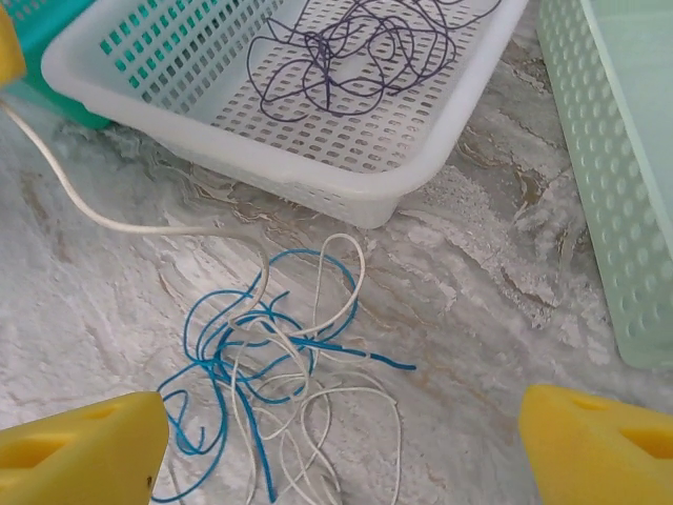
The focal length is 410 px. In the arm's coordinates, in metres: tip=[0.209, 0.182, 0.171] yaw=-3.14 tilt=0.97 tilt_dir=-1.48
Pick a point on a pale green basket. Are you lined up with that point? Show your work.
Pale green basket: at (629, 181)
Where the gripper would land, going straight down: (379, 456)
Offset right in the image ≈ 0.144 m
Offset up in the image ≈ 0.123 m
Image right, in the arm's axes = (cos(yaw), sin(yaw)) = (cos(-3.14), sin(-3.14)) = (-1.000, -0.002)
Image up, in the arm's axes = (-sin(yaw), cos(yaw)) = (0.002, -1.000)
Move = offset right · image right + offset up · image up = 0.144 · (-1.000, -0.002) + 0.123 · (0.002, -1.000) = (-0.144, -0.123) m
Goal = tip + move = (0.209, 0.182) + (-0.144, -0.123) = (0.065, 0.059) m
Distance to move = √((-0.144)² + (-0.123)²) = 0.189 m
Lined up (within 0.02 m)? 0.189 ≥ 0.02, so no
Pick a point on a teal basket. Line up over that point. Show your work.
Teal basket: at (32, 88)
Where the gripper would land, going straight down: (379, 456)
Offset right in the image ≈ -0.241 m
Offset up in the image ≈ 0.246 m
Image right, in the arm's axes = (cos(yaw), sin(yaw)) = (cos(-3.14), sin(-3.14)) = (-1.000, -0.002)
Image up, in the arm's axes = (-sin(yaw), cos(yaw)) = (0.002, -1.000)
Move = offset right · image right + offset up · image up = -0.241 · (-1.000, -0.002) + 0.246 · (0.002, -1.000) = (0.241, -0.246) m
Goal = tip + move = (0.209, 0.182) + (0.241, -0.246) = (0.450, -0.064) m
Distance to move = √(0.241² + (-0.246)²) = 0.344 m
Lined up before the move (within 0.02 m)? 0.344 ≥ 0.02, so no
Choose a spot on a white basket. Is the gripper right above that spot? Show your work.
White basket: at (89, 55)
Where the gripper would land, going straight down: (379, 456)
Offset right in the image ≈ -0.172 m
Offset up in the image ≈ 0.236 m
Image right, in the arm's axes = (cos(yaw), sin(yaw)) = (cos(-3.14), sin(-3.14)) = (-1.000, -0.002)
Image up, in the arm's axes = (-sin(yaw), cos(yaw)) = (0.002, -1.000)
Move = offset right · image right + offset up · image up = -0.172 · (-1.000, -0.002) + 0.236 · (0.002, -1.000) = (0.172, -0.236) m
Goal = tip + move = (0.209, 0.182) + (0.172, -0.236) = (0.381, -0.054) m
Distance to move = √(0.172² + (-0.236)²) = 0.292 m
Lined up (within 0.02 m)? 0.292 ≥ 0.02, so no
